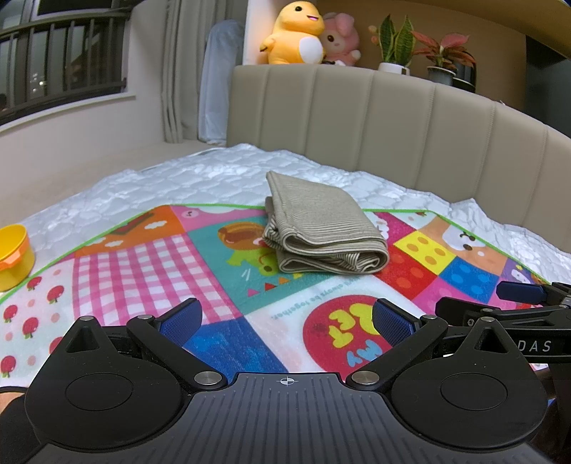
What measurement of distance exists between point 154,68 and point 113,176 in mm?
1101

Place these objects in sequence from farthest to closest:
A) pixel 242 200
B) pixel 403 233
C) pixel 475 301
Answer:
pixel 242 200, pixel 403 233, pixel 475 301

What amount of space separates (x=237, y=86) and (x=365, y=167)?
21.94 inches

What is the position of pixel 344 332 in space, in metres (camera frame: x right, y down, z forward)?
(0.061, 0.101, 0.268)

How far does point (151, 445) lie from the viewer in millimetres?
36

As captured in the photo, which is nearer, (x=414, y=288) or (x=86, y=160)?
(x=414, y=288)

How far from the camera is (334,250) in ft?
1.074

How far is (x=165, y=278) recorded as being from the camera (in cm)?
30.1

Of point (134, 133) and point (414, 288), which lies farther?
point (134, 133)

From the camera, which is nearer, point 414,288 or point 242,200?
point 414,288

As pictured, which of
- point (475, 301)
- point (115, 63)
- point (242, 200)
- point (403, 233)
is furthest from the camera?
point (115, 63)

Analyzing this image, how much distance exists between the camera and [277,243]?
34.3cm

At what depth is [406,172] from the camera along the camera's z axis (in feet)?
2.261

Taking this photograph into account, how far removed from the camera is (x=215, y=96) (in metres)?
1.395

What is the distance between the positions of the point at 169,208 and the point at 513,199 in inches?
33.14

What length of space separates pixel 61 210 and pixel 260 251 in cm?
47.1

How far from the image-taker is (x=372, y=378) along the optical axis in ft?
0.197

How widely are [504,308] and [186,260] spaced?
1.543 ft

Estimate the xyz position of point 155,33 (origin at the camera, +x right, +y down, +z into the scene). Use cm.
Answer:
(-77.1, -119.7, 109.3)

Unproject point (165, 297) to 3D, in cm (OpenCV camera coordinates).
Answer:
(-13.4, 6.6, 26.9)

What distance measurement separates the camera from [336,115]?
73.4cm

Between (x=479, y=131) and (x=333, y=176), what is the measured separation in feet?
1.435

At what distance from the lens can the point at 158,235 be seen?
1.259 feet
